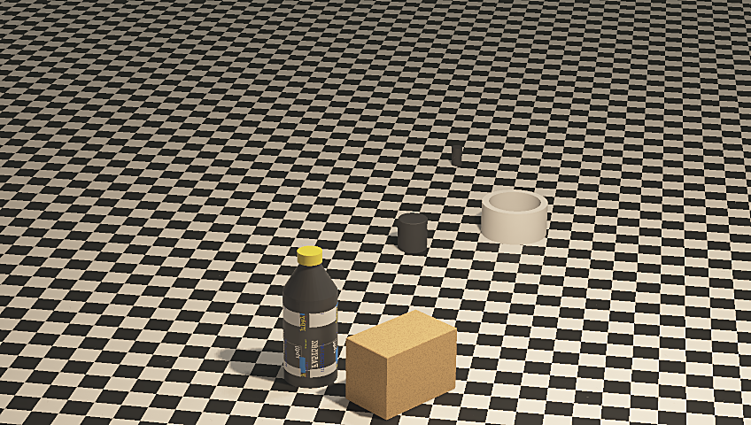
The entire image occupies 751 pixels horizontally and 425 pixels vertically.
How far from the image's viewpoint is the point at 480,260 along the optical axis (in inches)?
93.45

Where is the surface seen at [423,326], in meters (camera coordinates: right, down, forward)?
(0.057, 0.135, 1.994)

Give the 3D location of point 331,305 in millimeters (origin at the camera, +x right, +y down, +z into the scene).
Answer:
(-52, 110, 1992)

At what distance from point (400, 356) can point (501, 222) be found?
0.531 meters

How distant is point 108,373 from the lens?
2.052 meters

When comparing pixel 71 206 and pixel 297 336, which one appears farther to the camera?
pixel 71 206

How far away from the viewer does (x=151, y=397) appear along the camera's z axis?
1.995 meters

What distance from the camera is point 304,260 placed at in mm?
1977

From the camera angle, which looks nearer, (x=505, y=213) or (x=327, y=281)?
(x=327, y=281)

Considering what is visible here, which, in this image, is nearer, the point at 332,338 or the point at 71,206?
the point at 332,338

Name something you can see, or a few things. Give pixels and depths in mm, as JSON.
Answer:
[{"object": "bottle", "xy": [310, 323], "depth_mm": 1987}]

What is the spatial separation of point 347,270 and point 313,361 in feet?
1.144

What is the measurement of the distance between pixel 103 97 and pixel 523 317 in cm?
112.7

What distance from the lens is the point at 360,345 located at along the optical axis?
194.8 centimetres

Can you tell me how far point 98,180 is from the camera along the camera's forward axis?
265.2 centimetres

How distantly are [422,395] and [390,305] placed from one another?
27.1cm

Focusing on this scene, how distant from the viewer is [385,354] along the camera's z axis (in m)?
1.925

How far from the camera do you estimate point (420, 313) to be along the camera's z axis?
79.74 inches
